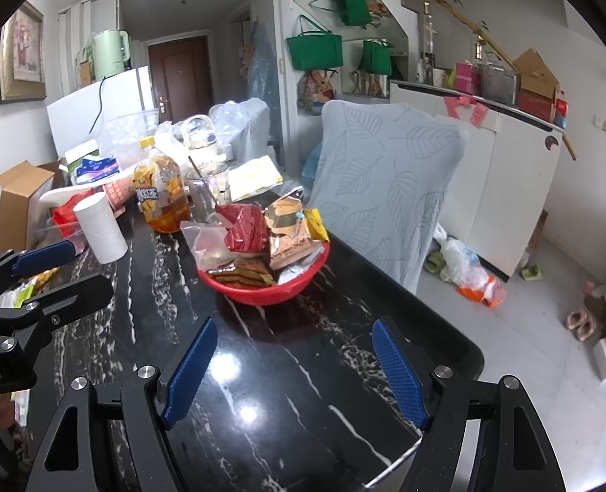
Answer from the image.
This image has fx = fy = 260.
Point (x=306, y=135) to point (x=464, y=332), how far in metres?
About 1.888 m.
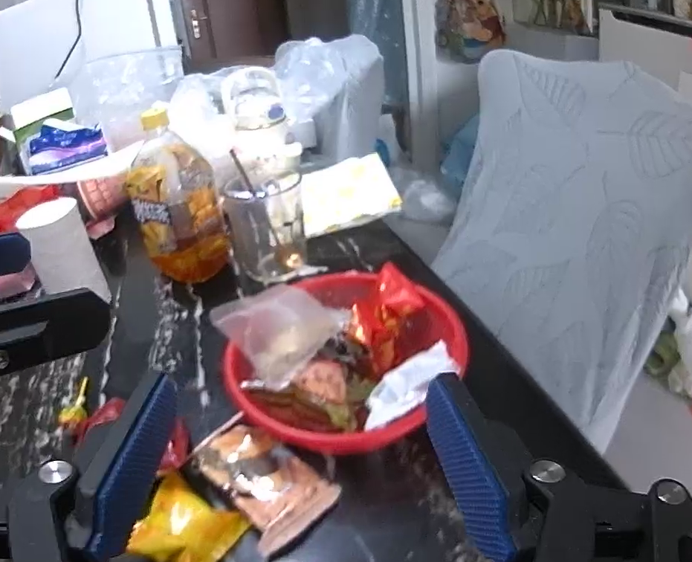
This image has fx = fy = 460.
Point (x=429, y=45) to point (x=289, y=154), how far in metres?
About 1.613 m.
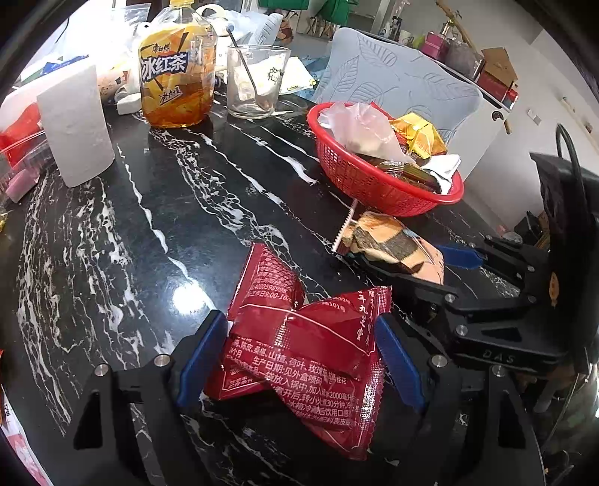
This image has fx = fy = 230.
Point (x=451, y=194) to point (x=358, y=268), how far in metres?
About 0.110 m.
